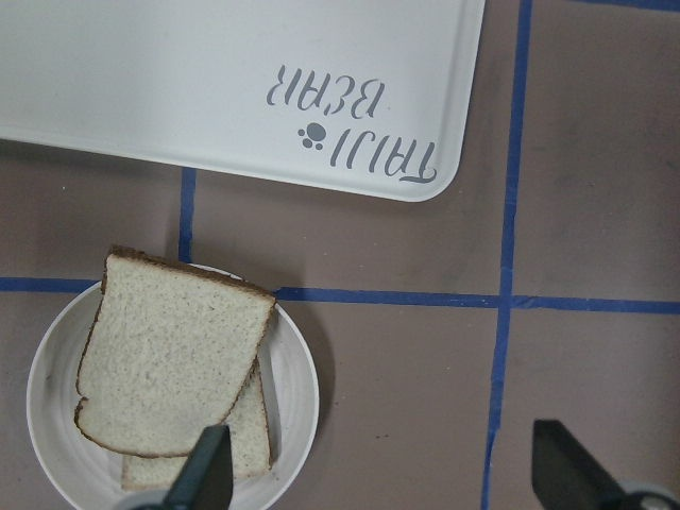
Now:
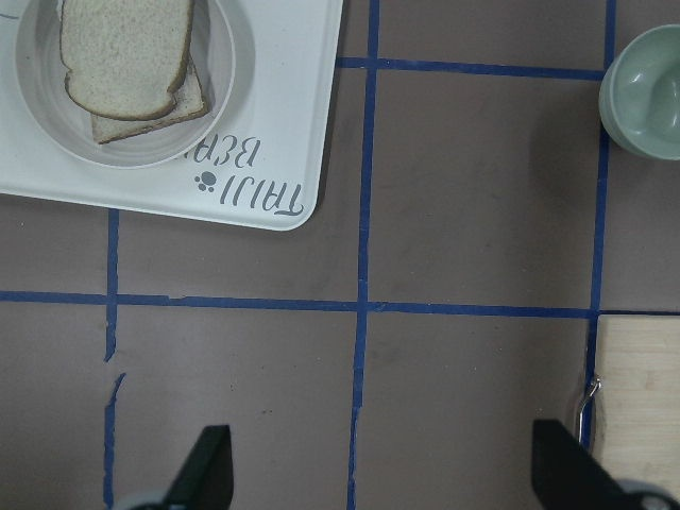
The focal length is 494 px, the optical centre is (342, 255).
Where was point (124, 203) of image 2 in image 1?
[203, 161]
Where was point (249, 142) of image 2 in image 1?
[370, 86]
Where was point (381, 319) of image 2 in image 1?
[528, 318]
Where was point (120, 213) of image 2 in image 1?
[198, 174]
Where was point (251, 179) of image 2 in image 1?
[371, 134]
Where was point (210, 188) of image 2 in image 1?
[318, 145]
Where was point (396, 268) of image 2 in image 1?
[549, 253]
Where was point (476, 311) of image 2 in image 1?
[643, 309]
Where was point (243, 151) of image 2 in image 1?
[363, 97]
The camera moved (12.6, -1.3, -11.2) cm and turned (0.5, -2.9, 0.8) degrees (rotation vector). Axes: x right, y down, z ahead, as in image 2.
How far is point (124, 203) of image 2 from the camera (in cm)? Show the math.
Match in image 1: (203, 161)
Lens distortion: small
Without the rotation = (203, 161) rotated by (-0.5, 2.9, -0.8) degrees = (229, 168)
Disparity in x = 229 - 124 = 105 px
Pixels from centre = 229 - 342 = -113 px
Depth = (focal length * move right - pixels from centre * move ahead) / disparity = (494 * 12.6 - (-113) * (-11.2)) / 105 = (6224.4 - 1265.6) / 105 = 4958.8 / 105 = 47.2 cm
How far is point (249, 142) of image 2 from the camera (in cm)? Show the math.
Match in image 1: (370, 86)
Lens distortion: small
Without the rotation = (370, 86) rotated by (-0.5, 2.9, -0.8) degrees = (393, 90)
Disparity in x = 393 - 249 = 144 px
Pixels from centre = 393 - 342 = 51 px
Depth = (focal length * move right - pixels from centre * move ahead) / disparity = (494 * 12.6 - 51 * (-11.2)) / 144 = (6224.4 - (-571.2)) / 144 = 6795.6 / 144 = 47.2 cm
